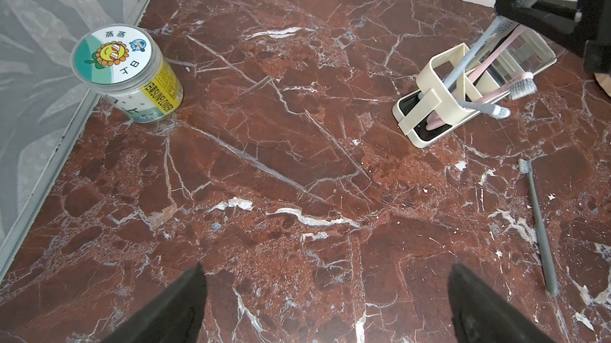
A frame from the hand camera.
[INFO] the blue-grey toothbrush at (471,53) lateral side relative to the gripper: right
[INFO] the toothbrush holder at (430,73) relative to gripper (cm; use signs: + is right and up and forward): (13.0, 2.2, 24.2)
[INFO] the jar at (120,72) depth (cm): 26.4
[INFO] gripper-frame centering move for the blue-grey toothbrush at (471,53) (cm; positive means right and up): (16.5, 4.7)
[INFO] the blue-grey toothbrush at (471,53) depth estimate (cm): 27.4
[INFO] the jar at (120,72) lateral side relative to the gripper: left
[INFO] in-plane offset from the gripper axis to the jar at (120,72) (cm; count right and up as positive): (-22.4, 3.1)
